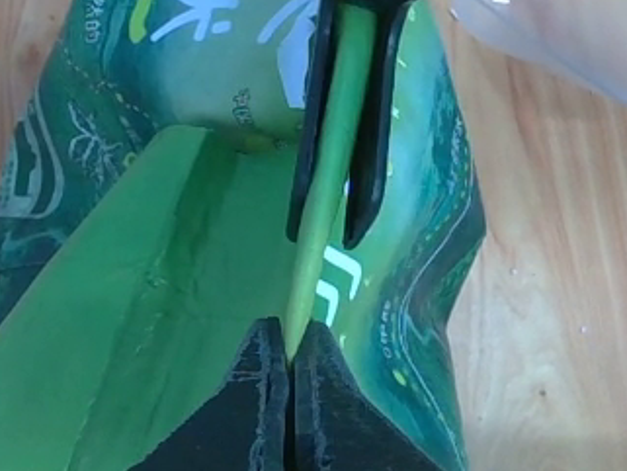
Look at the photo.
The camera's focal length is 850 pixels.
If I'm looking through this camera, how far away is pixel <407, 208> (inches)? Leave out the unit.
7.8
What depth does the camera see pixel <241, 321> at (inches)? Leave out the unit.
6.3
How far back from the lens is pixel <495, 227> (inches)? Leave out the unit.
13.9
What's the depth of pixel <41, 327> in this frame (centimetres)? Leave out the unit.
16.1
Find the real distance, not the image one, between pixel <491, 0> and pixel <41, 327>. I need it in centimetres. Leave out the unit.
28.2
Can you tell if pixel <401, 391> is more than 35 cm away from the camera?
Nope.
